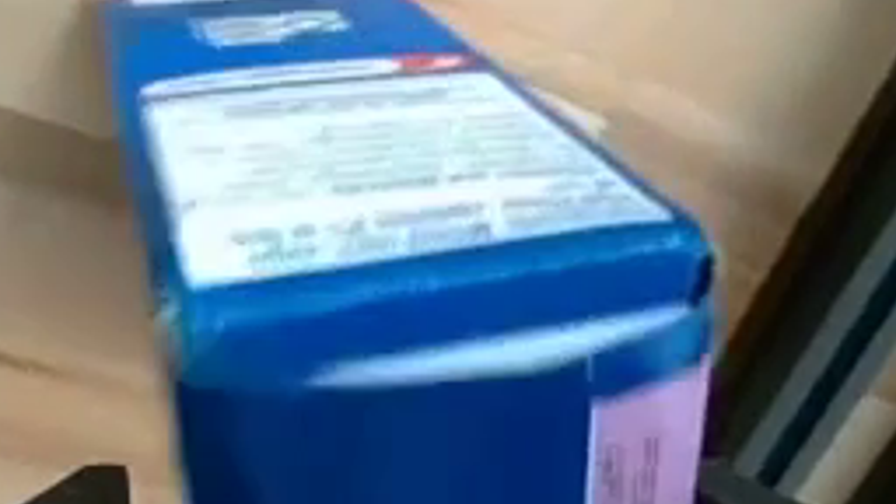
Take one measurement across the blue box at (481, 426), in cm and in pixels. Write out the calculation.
Real span ≈ 3.9 cm
Endpoints: (184, 475), (706, 390)
Span in the image = √((706 - 184)² + (475 - 390)²) = 529 px
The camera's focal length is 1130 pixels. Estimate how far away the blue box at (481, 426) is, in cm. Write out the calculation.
Distance = focal length × real span / span in the image = 1130 × 3.9 / 529 = 8.3 cm
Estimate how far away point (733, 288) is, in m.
0.23
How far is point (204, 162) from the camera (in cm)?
9.6
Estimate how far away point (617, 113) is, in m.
0.21
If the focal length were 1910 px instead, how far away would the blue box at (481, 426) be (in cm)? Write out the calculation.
Distance = focal length × real span / span in the image = 1910 × 3.9 / 529 = 14.1 cm
